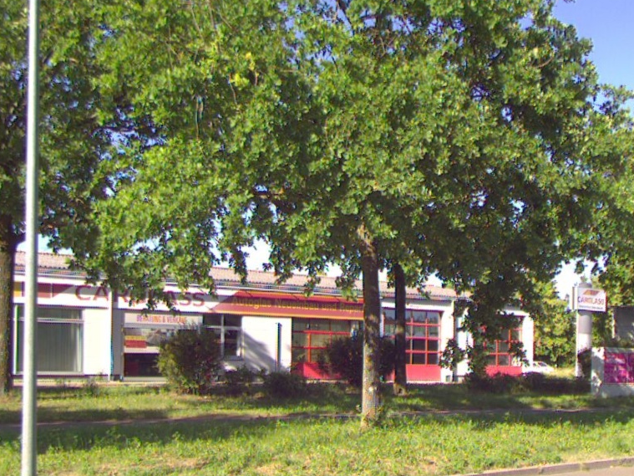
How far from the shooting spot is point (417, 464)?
36.9ft

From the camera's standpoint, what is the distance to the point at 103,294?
31493mm

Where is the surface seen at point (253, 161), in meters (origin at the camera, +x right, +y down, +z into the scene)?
(-0.90, -1.01, 11.74)

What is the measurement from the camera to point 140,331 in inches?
1271

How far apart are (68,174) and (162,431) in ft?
21.5

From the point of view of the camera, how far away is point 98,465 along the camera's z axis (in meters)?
10.3

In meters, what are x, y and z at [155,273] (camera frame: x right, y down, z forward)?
(-2.57, 0.56, 13.09)

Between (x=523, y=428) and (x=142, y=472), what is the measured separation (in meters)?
7.79

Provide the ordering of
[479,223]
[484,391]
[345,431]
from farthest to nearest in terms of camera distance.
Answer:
1. [484,391]
2. [479,223]
3. [345,431]

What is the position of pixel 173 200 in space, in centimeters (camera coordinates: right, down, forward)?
(-206, -51, 1189)

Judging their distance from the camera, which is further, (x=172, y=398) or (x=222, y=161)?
(x=172, y=398)

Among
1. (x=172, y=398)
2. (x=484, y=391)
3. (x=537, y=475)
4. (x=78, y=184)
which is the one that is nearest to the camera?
(x=537, y=475)

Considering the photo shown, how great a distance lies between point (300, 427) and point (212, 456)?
9.93 ft

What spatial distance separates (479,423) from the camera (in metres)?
15.0

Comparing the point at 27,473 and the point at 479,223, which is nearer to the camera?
the point at 27,473

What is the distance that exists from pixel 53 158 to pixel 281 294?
845 inches

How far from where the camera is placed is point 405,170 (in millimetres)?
11565

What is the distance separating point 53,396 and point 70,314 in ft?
39.3

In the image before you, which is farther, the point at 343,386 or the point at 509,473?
the point at 343,386

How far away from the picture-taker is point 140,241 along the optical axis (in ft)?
43.4

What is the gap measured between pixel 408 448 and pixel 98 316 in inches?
860

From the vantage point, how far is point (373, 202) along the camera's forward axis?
11990mm

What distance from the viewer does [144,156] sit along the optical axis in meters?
14.4
